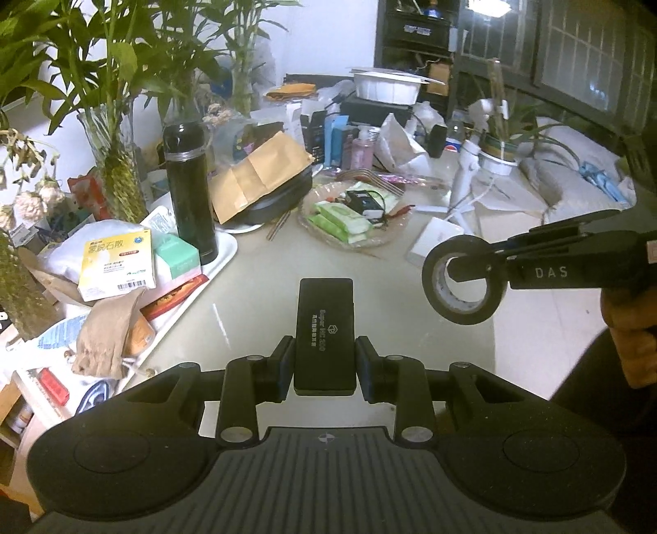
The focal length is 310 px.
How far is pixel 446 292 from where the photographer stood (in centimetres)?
24.9

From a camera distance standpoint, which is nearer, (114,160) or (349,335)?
(349,335)

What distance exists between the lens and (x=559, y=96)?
1358 millimetres

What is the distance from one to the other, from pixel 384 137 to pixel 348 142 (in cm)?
9.9

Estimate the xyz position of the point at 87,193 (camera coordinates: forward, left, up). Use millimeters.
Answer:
(599, 627, 210)

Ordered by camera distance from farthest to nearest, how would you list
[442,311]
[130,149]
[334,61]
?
1. [334,61]
2. [130,149]
3. [442,311]

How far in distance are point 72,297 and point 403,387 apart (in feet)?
1.43

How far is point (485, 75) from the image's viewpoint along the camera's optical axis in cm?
148.1

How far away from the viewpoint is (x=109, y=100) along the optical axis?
1.032 feet

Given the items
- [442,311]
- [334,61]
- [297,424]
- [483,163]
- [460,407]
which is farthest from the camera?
[334,61]

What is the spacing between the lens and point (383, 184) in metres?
0.69

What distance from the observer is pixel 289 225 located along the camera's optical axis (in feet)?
1.98

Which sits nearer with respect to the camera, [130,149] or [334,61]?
[130,149]

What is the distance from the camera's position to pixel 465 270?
214mm

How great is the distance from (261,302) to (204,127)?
0.892 feet

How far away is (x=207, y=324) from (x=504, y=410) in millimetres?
404

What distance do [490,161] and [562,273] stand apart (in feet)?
1.75

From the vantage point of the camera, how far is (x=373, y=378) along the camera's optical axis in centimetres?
10.3

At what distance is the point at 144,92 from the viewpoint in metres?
0.37

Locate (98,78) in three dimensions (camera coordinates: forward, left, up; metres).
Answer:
(0.283, 0.335, 0.288)

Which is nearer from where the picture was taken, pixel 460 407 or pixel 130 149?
pixel 460 407

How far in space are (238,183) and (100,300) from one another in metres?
0.31

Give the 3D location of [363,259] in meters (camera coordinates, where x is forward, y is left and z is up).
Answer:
(0.530, -0.065, 0.025)
